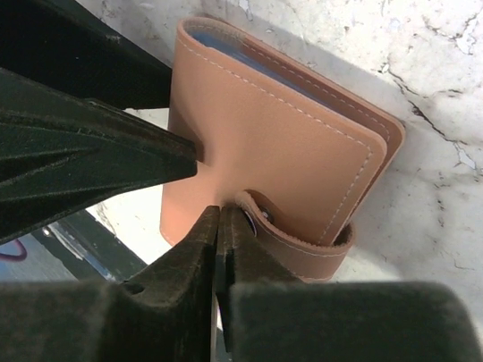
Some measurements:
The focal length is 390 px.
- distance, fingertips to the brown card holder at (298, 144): 0.05 m
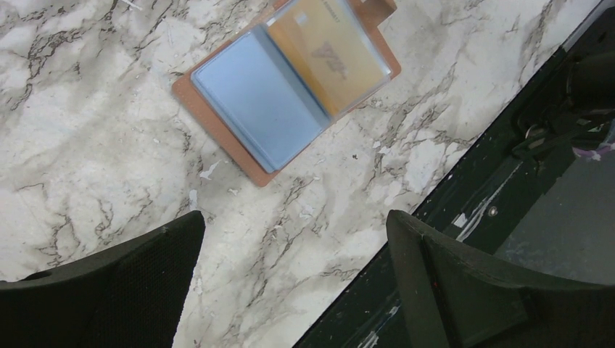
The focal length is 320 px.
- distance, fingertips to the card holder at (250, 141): 0.11 m
